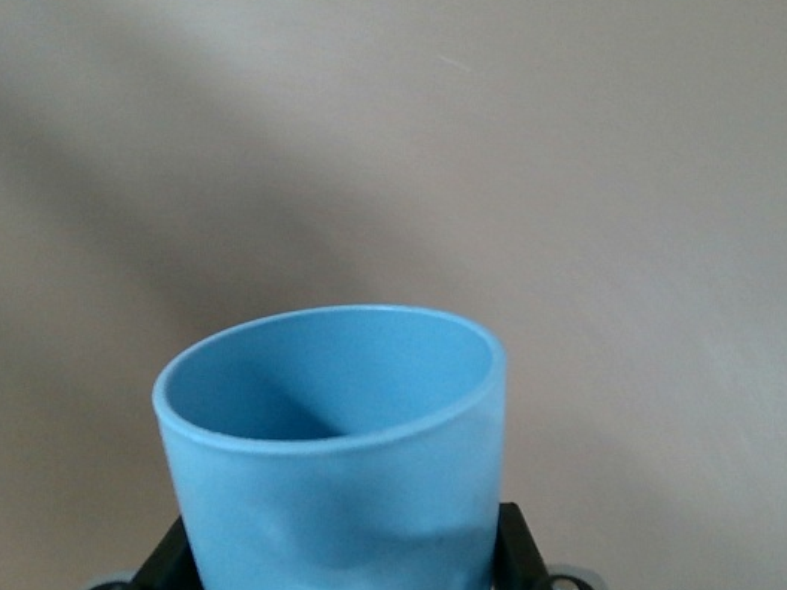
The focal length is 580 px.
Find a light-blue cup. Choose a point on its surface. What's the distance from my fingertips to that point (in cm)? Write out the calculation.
Where the fingertips would meet: pixel (353, 523), depth ≈ 16.4 cm
Light-blue cup: pixel (339, 541), depth ≈ 10.7 cm
Ahead = object depth - fingertip depth = 10.7 - 16.4 = -5.7 cm
Right of the fingertips ≈ 0.1 cm
Down from the fingertips ≈ -1.7 cm
Total distance = sqrt(ahead^2 + right^2 + down^2) = sqrt((-5.7)^2 + 0.1^2 + (-1.7)^2) = 5.9 cm
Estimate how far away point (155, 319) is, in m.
0.366
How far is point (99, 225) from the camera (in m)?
0.364
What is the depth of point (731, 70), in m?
0.293
